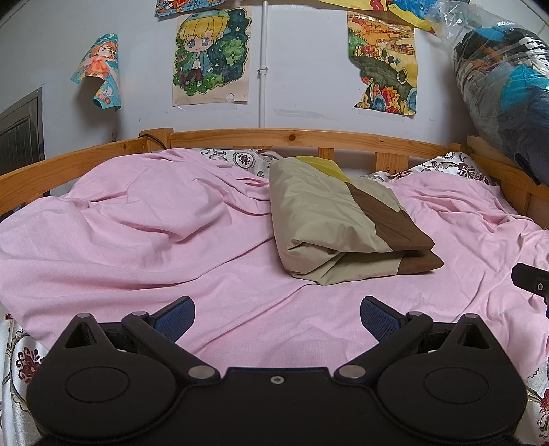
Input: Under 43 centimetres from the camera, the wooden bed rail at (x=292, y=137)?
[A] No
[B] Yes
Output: A
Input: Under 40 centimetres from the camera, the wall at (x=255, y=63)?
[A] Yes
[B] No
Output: B
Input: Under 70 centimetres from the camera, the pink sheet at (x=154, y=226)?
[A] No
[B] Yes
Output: B
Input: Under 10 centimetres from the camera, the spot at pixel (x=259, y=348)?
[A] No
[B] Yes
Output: A
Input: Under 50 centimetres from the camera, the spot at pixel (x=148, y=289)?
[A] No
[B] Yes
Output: B
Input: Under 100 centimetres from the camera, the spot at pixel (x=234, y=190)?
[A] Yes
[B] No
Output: A
